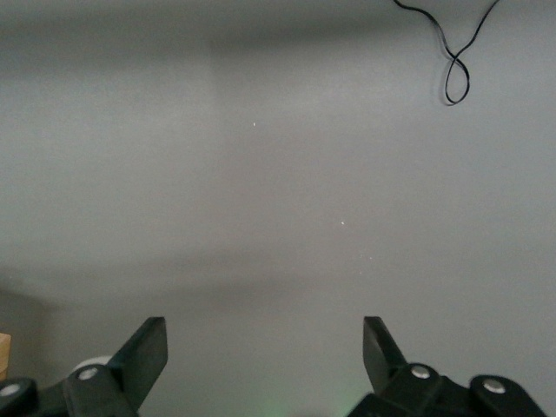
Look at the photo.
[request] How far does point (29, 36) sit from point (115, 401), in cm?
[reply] Around 70.1 centimeters, point to point.
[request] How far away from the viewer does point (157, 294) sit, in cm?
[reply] It's 64.8 centimeters away.
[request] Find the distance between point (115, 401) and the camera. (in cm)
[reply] About 8.6 centimeters from the camera.
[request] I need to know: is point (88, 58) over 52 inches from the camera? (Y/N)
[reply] N
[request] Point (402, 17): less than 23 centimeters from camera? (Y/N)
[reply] N
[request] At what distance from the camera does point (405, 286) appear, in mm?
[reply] It's about 628 millimeters away.
